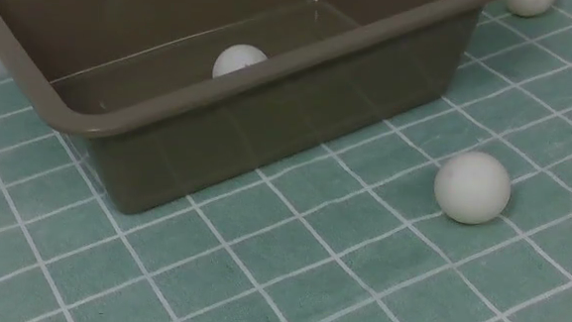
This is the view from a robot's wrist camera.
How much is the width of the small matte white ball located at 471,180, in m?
0.040m.
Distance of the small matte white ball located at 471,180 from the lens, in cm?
48.5cm.
